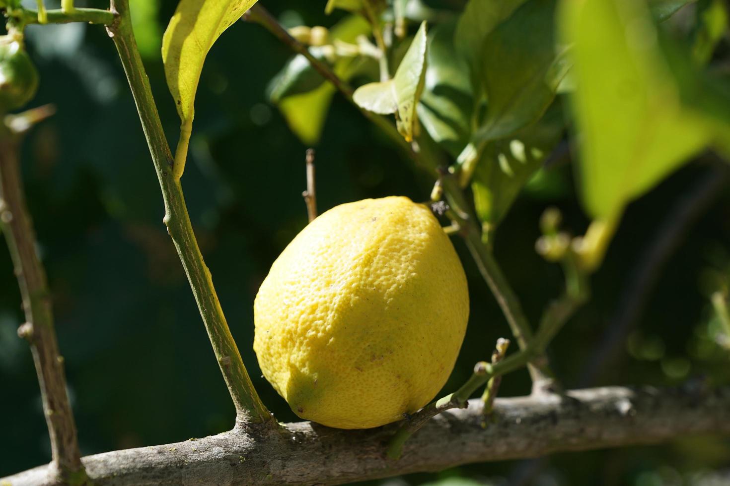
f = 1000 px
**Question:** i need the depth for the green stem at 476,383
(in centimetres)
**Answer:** about 31.2 cm

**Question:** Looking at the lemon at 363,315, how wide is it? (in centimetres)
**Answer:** about 6.4 cm

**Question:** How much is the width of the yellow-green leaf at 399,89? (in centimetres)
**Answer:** about 1.9 cm

